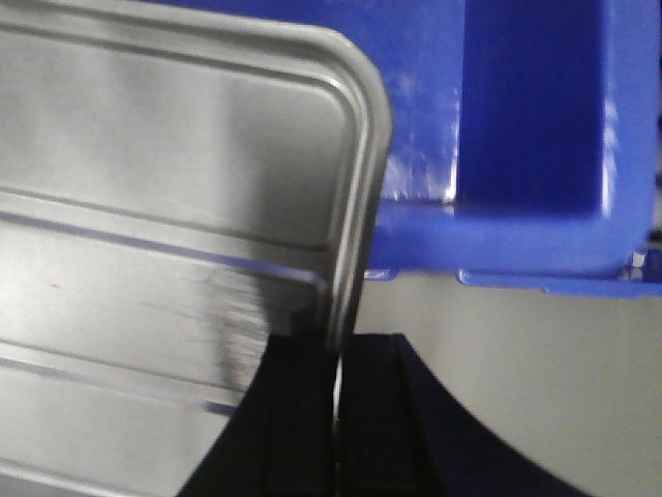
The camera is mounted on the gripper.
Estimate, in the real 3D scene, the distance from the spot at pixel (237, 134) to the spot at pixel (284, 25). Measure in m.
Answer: Straight line: 0.027 m.
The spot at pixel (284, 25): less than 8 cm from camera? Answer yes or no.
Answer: No.
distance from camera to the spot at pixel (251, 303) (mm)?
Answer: Maybe 126 mm.
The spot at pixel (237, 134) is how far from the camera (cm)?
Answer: That's 12.0 cm.
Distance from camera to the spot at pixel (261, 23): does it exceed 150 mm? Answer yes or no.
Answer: No.
